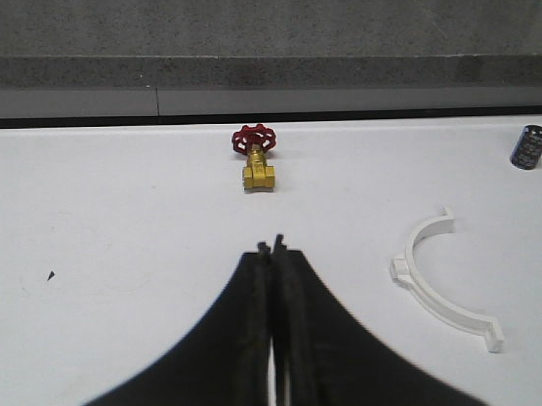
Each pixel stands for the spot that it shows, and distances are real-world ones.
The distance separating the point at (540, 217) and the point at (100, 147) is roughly 50.4 cm.
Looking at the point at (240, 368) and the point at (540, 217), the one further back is the point at (540, 217).
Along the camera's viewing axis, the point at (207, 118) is 62.3 cm out.
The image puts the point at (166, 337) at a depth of 39.9 cm.
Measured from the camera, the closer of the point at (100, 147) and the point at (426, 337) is the point at (426, 337).
